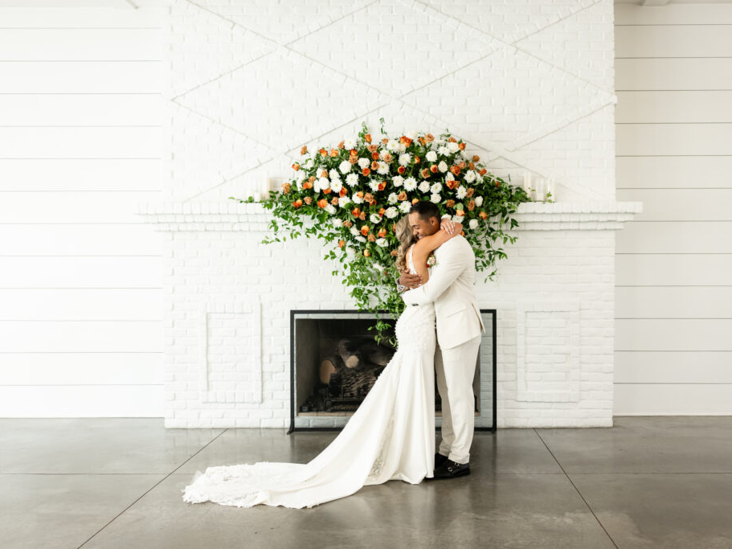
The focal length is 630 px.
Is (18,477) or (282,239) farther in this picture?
(282,239)

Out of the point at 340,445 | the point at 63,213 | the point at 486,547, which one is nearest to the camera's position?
the point at 486,547

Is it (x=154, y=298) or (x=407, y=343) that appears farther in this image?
(x=154, y=298)

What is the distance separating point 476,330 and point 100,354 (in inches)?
140

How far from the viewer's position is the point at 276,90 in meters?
5.21

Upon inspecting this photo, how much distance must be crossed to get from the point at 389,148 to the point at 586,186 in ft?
5.56

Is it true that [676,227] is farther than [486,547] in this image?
Yes

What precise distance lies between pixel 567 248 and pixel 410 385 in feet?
6.76

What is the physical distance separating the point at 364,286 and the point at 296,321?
64 cm

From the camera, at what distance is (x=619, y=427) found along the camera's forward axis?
5.14m

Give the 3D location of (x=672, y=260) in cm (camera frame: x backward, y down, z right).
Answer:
(-550, -12, 270)

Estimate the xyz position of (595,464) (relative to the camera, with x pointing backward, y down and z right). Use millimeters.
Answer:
(-4155, 1258, 1520)

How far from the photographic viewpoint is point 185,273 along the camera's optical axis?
5.27 metres

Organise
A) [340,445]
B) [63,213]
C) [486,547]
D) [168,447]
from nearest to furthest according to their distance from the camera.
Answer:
[486,547]
[340,445]
[168,447]
[63,213]

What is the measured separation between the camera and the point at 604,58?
510 centimetres

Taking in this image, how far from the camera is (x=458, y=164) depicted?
15.9 ft

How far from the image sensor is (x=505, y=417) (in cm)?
517

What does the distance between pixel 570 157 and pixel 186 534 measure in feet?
13.0

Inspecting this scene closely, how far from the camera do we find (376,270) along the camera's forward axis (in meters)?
4.98

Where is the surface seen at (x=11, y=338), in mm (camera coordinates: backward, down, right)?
(-5734, 567, -3162)

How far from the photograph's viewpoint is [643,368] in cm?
553

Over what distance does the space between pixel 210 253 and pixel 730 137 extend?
4.60 metres

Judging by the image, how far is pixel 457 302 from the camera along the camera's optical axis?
398 cm
